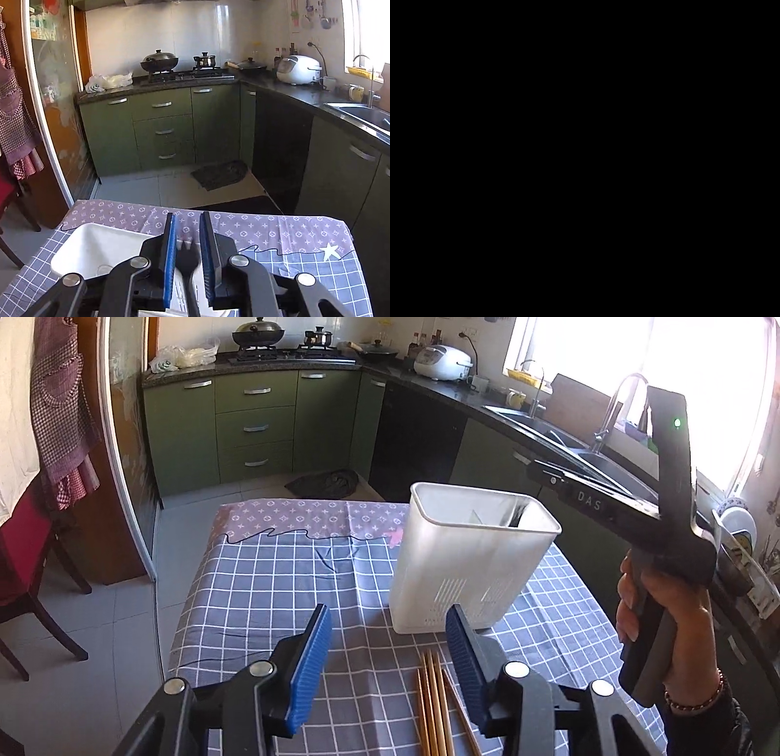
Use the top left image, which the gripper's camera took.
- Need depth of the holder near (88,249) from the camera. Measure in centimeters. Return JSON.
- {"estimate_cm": 17.3}
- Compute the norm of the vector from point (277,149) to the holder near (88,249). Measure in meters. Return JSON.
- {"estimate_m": 1.259}
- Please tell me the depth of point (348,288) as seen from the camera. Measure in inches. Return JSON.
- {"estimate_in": 8.8}
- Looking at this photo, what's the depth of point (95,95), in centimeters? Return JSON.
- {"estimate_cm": 150.6}
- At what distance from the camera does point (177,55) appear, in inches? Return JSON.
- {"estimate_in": 76.7}
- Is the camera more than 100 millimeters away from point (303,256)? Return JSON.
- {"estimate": true}
